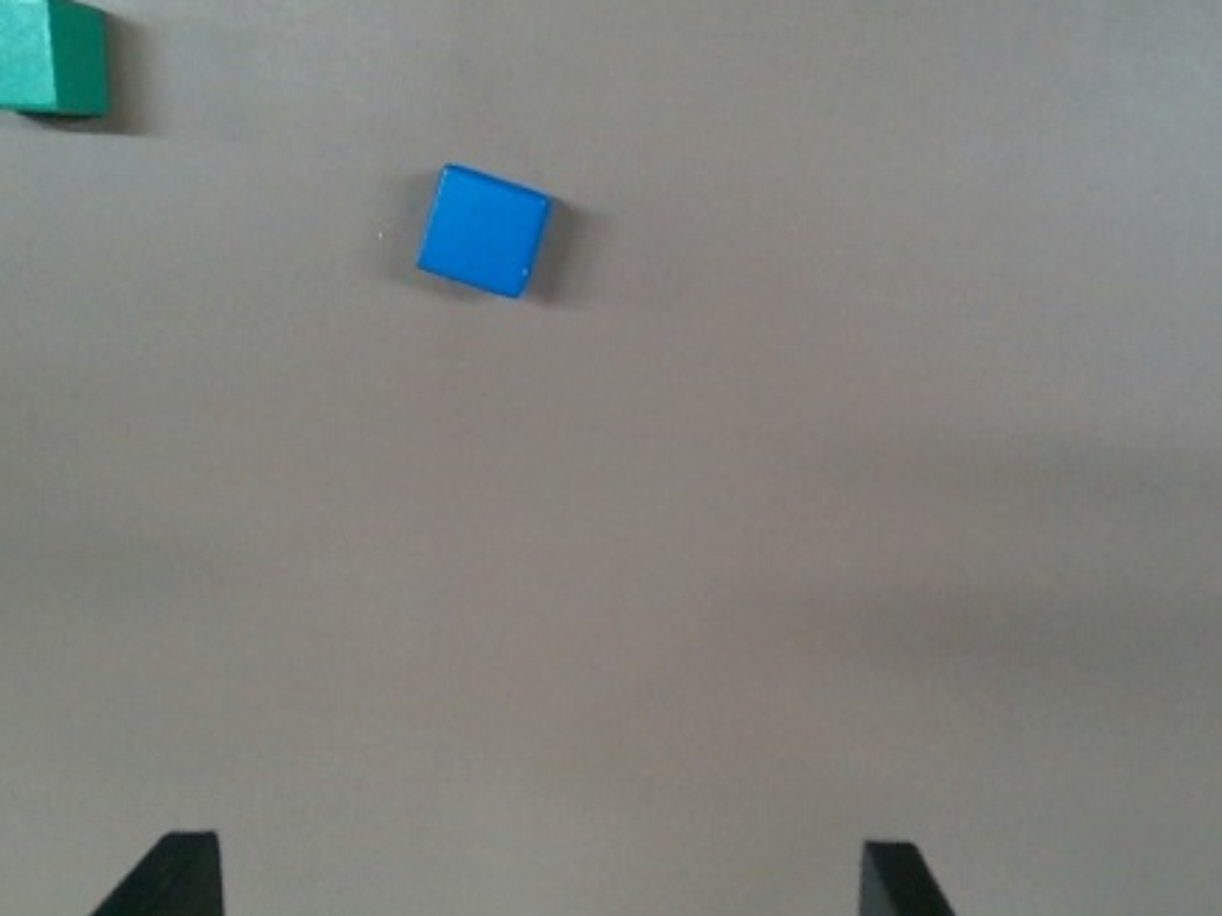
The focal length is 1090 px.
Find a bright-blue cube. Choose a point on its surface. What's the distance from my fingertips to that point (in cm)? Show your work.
Where the fingertips would meet: at (553, 863), depth ≈ 16.4 cm
Bright-blue cube: at (484, 237), depth ≈ 49.8 cm
Forward = object depth - fingertip depth = 49.8 - 16.4 = 33.4 cm
Right of the fingertips ≈ -5.4 cm
Down from the fingertips ≈ -16.5 cm
Straight-line distance = √(forward² + right² + down²) = √(33.4² + (-5.4)² + (-16.5)²) = 37.6 cm
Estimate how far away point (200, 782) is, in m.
0.625
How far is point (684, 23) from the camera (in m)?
0.517
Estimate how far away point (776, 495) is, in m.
0.577
